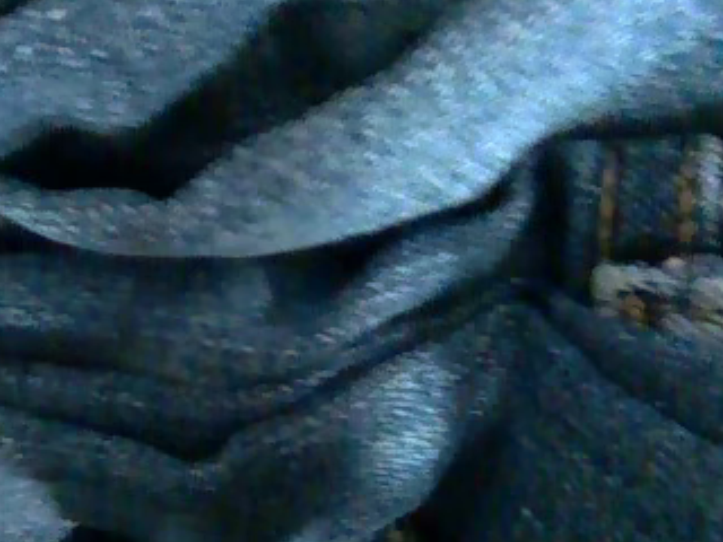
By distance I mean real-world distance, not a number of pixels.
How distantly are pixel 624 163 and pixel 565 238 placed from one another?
0.035ft

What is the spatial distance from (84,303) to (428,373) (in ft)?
0.136

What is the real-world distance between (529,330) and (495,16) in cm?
3.6

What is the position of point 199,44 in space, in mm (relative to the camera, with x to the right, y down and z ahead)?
(-18, -26, 82)

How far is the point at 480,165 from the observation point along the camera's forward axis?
0.083 m

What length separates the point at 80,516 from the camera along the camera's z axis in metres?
0.081

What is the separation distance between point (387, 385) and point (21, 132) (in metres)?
0.052

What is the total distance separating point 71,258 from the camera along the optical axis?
8.6 cm

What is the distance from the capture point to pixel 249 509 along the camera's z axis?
0.081 metres

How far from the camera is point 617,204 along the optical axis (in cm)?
8.9

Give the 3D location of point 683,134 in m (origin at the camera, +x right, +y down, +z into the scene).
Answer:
(0.037, -0.016, 0.091)

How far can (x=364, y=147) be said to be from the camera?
0.258ft

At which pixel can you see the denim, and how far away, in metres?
(258, 267), 0.087 metres

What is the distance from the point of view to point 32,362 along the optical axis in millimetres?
85

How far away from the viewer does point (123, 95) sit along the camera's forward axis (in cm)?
8.3
